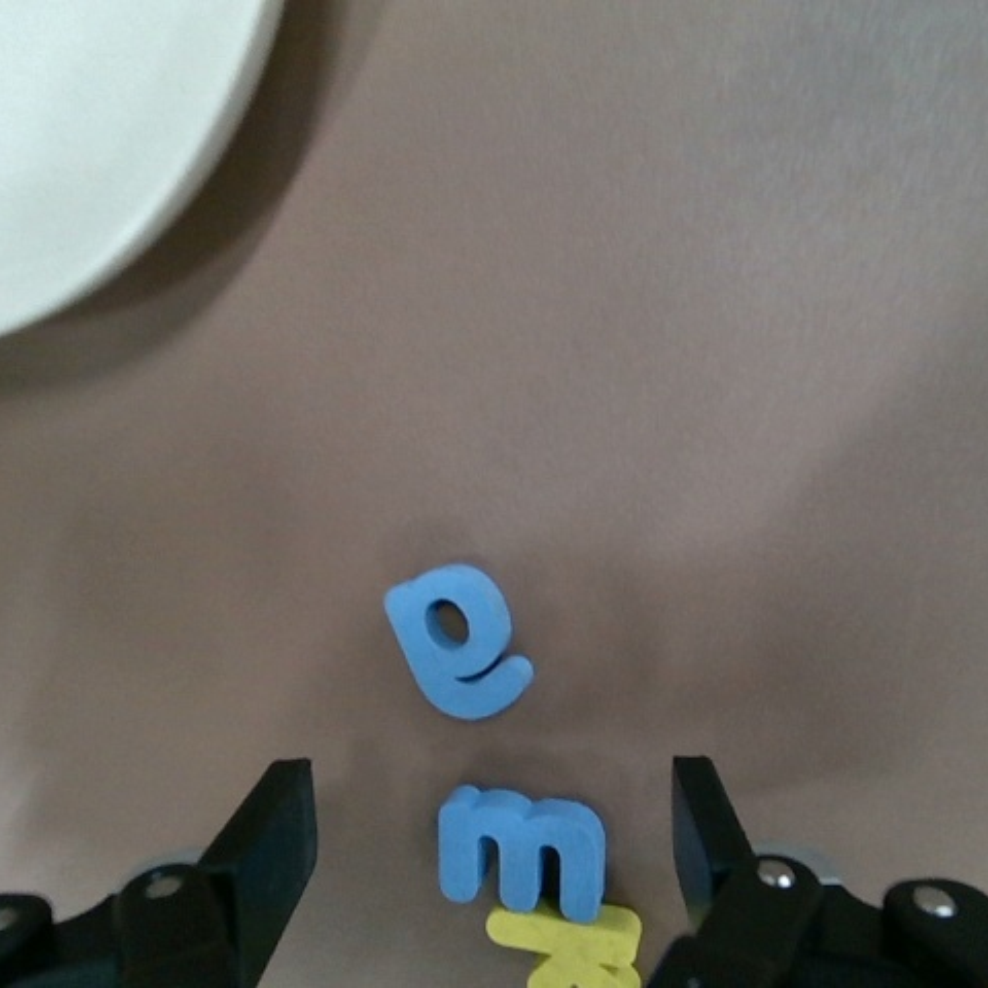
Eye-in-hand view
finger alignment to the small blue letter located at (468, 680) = left by 5 mm, up by 20 mm
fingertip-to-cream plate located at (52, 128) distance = 179 mm
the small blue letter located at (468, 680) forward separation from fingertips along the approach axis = 9 mm
